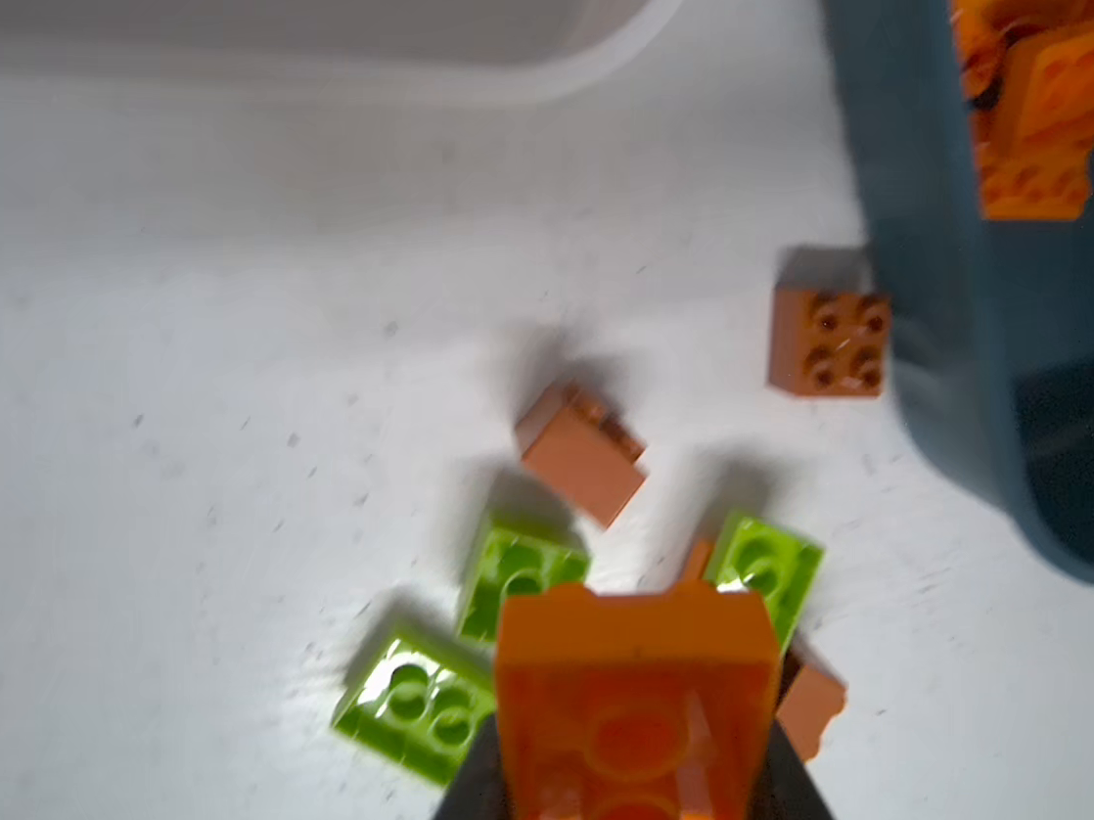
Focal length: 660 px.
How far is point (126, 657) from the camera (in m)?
0.191
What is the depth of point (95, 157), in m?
0.172
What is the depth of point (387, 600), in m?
0.206
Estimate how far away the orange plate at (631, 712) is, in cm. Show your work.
Physical size ≈ 3.0 cm
Edges: (505, 773), (759, 773)
Apparent size = 759 - 505 = 254 px
Depth = focal length · physical size / apparent size = 660 · 3.0 / 254 = 7.8 cm
